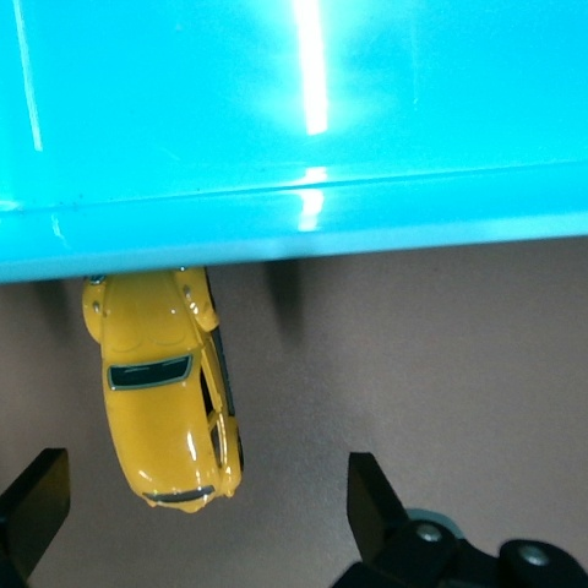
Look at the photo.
gripper to the yellow beetle car at (152, 321) move?? left right up down fwd back
(a) 1in to the right / 2in down / 0in forward (b) 1in to the left / 2in down / 0in forward (c) 1in to the right / 2in up / 0in forward (d) 1in to the left / 2in up / 0in forward
(d)
Tell me how the hand must move, in its own frame, to be at the turquoise bin at (32, 140).
(a) 3in to the right / 5in down / 1in forward (b) 3in to the left / 5in up / 1in forward (c) 3in to the left / 5in down / 1in forward (d) 3in to the right / 5in up / 1in forward
(b)
